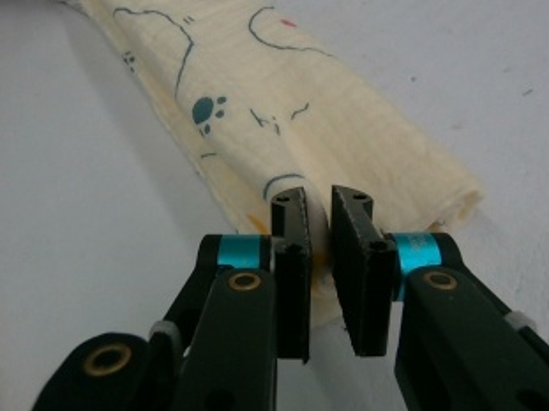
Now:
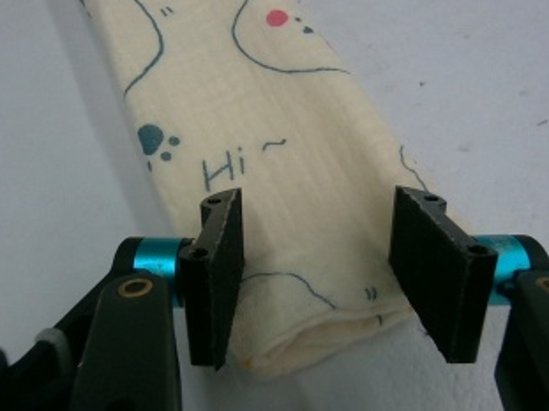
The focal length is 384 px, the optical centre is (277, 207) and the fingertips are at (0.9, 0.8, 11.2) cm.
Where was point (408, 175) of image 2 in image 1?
[409, 156]
